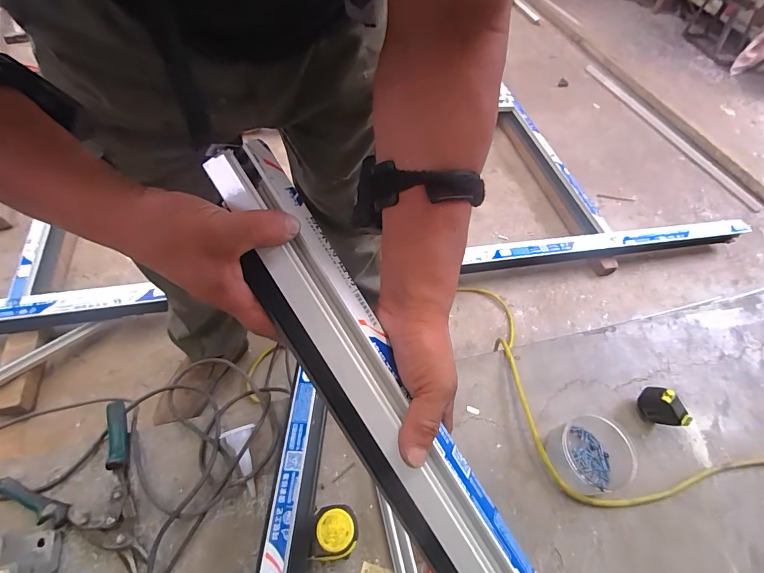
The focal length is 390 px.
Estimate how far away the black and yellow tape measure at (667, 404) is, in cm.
66.8
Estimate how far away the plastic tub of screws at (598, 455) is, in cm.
61.4
